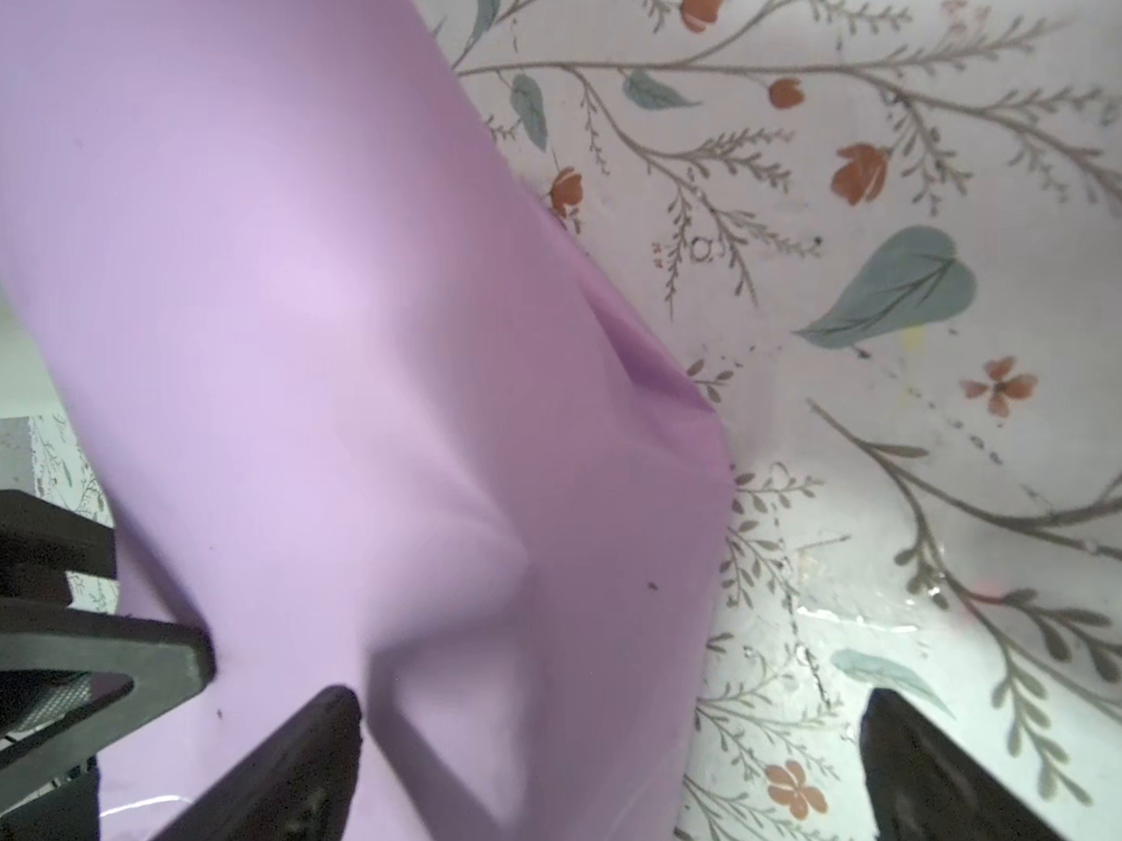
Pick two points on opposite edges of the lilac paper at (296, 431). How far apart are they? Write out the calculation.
Actual size ~ 14.0 cm
Endpoints: (102, 481), (655, 341)
Size in pixels = sqrt((655 - 102)**2 + (481 - 341)**2) = 570 px
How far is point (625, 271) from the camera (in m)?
0.146
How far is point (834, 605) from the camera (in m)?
0.125
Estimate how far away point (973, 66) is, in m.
0.103
